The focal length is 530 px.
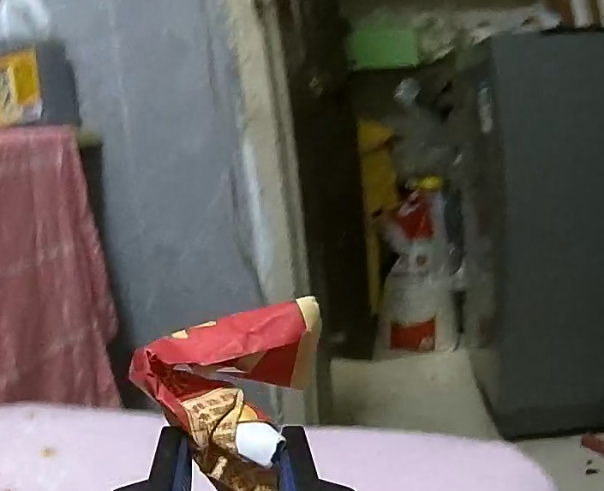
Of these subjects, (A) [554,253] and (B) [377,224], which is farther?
(B) [377,224]

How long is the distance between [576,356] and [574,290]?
0.146 m

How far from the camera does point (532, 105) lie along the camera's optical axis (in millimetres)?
899

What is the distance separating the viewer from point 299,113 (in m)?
0.753

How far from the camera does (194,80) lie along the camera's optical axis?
65.8cm

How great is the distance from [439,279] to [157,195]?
1072 millimetres

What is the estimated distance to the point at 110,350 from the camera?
0.764m

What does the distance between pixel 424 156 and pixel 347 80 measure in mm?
340

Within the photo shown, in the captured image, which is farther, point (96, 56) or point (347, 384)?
point (347, 384)

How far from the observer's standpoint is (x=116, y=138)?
69.2 centimetres

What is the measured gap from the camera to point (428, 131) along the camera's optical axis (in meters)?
1.576

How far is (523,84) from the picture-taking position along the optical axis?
89.4 centimetres

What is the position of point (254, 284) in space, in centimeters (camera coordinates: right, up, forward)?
(-6.3, -5.2, 70.8)

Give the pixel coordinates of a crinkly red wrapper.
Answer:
[230, 387]

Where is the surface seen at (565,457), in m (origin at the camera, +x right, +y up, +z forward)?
(0.593, -0.435, 0.984)

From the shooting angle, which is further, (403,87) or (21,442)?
(403,87)

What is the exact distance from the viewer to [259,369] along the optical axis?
129mm

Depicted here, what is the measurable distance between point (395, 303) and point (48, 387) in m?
1.202
